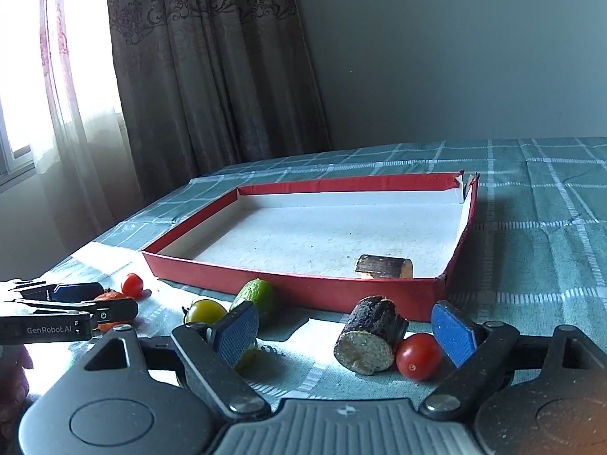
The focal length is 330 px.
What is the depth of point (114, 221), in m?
0.838
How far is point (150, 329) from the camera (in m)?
0.243
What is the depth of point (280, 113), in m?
1.274
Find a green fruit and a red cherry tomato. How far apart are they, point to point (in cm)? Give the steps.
Green fruit: at (258, 292), depth ~ 22.6 cm
Red cherry tomato: at (419, 354), depth ~ 15.5 cm
Offset across the image ~ 9.9 cm
Depth offset = 22.6 - 15.5 = 7.1 cm
Total distance = sqrt(offset across the image**2 + depth offset**2) = sqrt(9.9**2 + 7.1**2) = 12.2 cm
